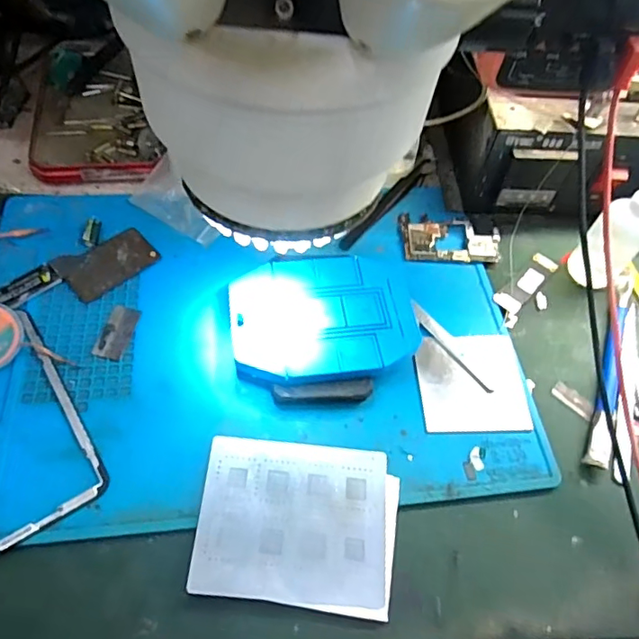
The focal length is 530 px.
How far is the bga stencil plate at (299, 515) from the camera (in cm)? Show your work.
Endpoints: (196, 525), (385, 525)
Physical size ≈ 10.2 cm
Apparent size = 385 - 196 = 189 px
Distance from the camera = focal length · physical size / apparent size = 530 · 10.2 / 189 = 28.6 cm
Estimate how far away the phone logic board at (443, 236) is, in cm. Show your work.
Endpoints: (400, 235), (499, 242)
Physical size ≈ 7.6 cm
Apparent size = √((499 - 400)² + (242 - 235)²) = 99 px
Distance from the camera = focal length · physical size / apparent size = 530 · 7.6 / 99 = 40.7 cm
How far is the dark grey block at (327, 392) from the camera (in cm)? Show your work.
Endpoints: (273, 397), (372, 389)
Physical size ≈ 6.1 cm
Apparent size = √((372 - 273)² + (397 - 389)²) = 99 px
Distance from the camera = focal length · physical size / apparent size = 530 · 6.1 / 99 = 32.7 cm
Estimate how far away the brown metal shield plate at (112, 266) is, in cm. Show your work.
Endpoints: (67, 286), (145, 239)
Physical size ≈ 6.4 cm
Apparent size = √((145 - 67)² + (286 - 239)²) = 91 px
Distance from the camera = focal length · physical size / apparent size = 530 · 6.4 / 91 = 37.3 cm
